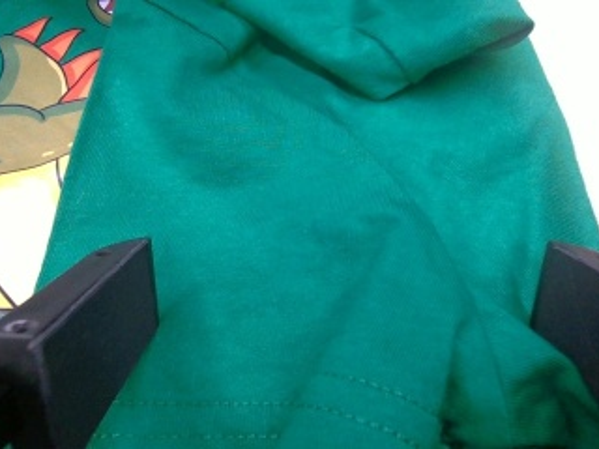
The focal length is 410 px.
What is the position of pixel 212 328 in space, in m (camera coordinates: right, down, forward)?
(-0.018, 0.021, 0.083)

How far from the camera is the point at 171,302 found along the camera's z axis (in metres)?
0.086

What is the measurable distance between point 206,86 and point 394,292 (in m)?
0.077

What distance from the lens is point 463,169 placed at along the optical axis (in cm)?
10.0

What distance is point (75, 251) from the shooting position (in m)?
0.091

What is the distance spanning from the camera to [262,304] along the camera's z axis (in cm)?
8.6

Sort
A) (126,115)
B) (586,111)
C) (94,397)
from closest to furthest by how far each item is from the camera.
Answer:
1. (94,397)
2. (126,115)
3. (586,111)

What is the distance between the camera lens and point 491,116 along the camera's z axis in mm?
106

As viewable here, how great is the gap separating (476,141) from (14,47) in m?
0.148

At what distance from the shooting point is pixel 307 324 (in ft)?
0.274

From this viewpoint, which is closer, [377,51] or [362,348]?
[362,348]

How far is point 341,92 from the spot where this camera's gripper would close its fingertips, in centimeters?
4.4

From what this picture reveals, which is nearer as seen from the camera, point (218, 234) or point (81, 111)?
point (218, 234)

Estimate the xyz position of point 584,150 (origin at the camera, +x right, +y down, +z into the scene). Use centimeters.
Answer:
(8.6, -2.2, 12.1)

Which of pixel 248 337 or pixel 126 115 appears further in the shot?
pixel 126 115

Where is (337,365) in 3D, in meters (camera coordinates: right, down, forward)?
(0.007, 0.027, 0.077)

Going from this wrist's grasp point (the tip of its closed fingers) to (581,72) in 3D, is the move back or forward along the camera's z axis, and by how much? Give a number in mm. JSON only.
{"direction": "forward", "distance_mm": 25}

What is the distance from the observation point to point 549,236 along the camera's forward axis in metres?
0.090

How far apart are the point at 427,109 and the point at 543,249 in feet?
0.156

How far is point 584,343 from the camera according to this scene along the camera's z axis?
7.1cm

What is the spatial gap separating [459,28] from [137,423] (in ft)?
0.375

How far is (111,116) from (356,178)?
2.59 inches

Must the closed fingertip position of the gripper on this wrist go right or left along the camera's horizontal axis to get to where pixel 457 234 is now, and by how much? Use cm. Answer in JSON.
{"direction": "right", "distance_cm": 2.6}

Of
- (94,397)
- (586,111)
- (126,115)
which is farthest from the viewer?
(586,111)

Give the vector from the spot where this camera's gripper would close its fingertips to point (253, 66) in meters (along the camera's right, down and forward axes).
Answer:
(-0.024, -0.054, 0.011)

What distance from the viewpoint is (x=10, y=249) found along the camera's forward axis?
3.66 inches

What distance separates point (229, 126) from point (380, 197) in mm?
44
